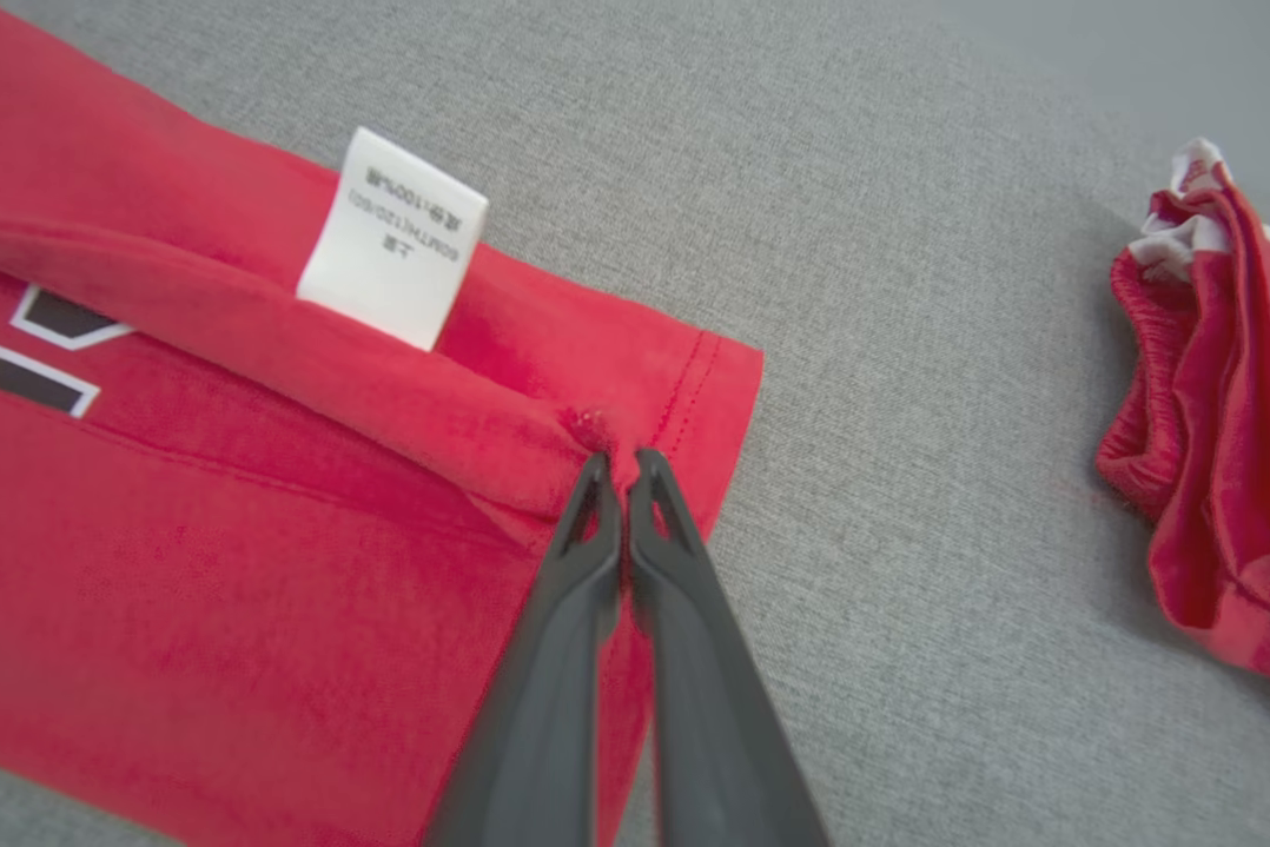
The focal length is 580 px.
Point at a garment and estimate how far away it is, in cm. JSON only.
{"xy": [144, 553], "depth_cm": 12.6}
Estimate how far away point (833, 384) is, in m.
0.171
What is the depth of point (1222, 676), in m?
0.165
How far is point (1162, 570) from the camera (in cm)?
15.3
